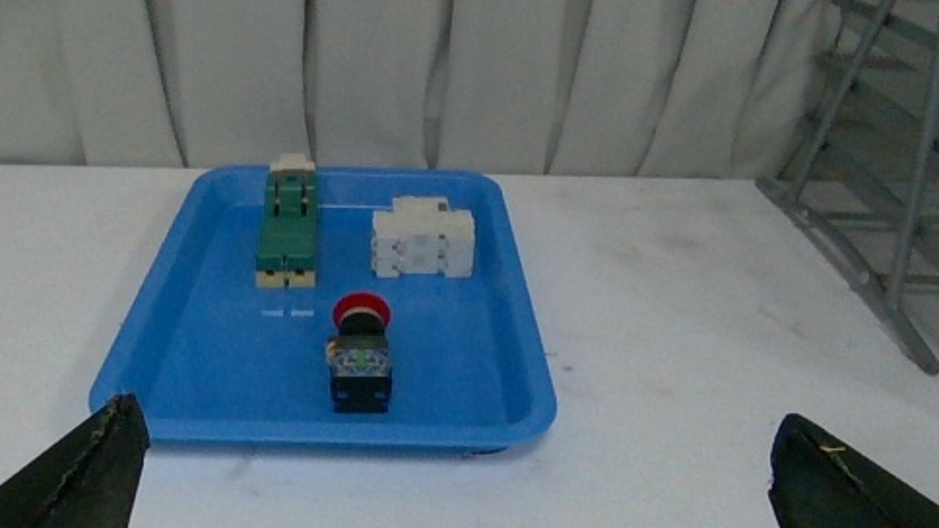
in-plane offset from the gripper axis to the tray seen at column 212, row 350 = Left 11.8 cm, then down 25.2 cm.
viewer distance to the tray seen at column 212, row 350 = 51.8 cm.
